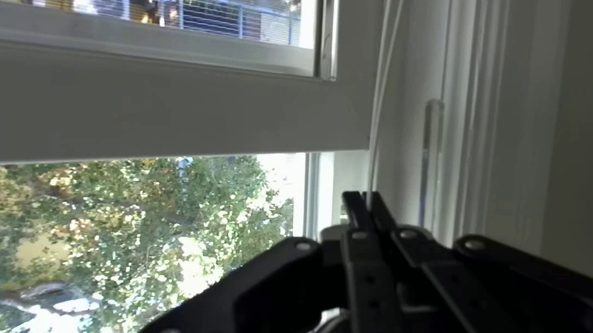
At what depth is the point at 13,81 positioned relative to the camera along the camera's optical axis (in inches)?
5.24

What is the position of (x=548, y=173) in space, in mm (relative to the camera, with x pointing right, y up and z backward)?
(184, -5, -297)

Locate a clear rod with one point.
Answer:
(433, 161)

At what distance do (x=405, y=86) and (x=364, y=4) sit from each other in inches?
2.26

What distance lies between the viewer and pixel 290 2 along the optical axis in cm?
23.7

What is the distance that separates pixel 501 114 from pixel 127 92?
214mm

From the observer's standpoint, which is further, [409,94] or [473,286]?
[409,94]

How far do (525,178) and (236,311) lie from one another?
253 mm

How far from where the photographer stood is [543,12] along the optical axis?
0.26 meters

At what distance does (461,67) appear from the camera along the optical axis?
0.785ft

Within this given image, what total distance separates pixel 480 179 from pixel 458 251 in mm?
148

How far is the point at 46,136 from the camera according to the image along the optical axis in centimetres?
14.1

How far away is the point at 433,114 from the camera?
250 mm

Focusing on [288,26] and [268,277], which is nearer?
[268,277]

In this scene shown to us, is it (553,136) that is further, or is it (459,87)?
(553,136)

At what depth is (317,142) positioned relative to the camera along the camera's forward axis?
0.737ft

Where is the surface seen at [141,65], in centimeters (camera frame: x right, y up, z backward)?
(-6.2, 4.0, -15.9)

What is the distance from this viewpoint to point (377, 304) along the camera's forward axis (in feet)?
0.29
